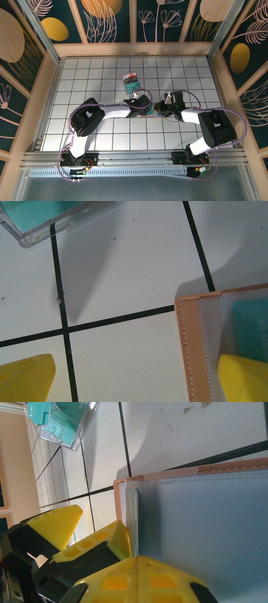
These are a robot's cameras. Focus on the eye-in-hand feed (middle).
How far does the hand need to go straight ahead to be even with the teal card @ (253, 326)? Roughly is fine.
About 13 mm.
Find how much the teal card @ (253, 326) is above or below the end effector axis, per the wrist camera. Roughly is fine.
Up by 16 mm.
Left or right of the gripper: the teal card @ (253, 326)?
Right.
